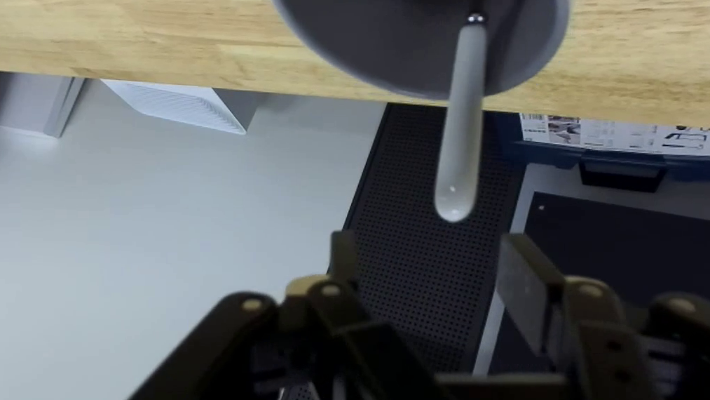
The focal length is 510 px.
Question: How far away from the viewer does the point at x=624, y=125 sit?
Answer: Around 0.752 m

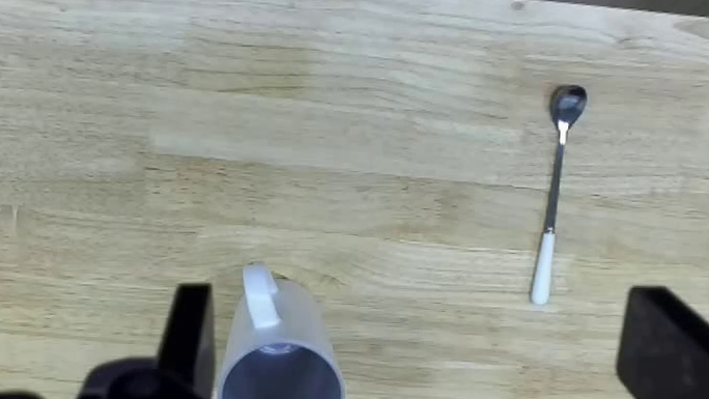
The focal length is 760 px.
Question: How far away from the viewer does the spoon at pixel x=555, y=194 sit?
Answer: Around 0.607 m

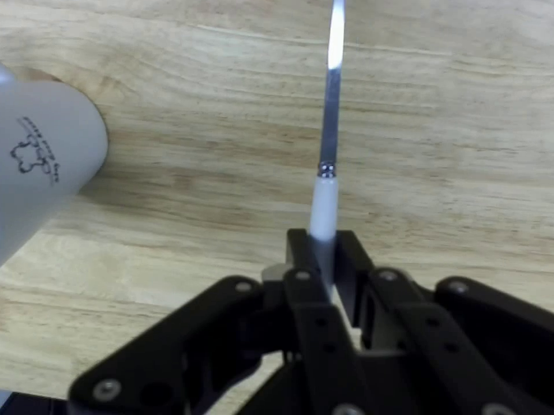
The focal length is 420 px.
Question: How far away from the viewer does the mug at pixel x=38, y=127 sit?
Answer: Around 0.192 m

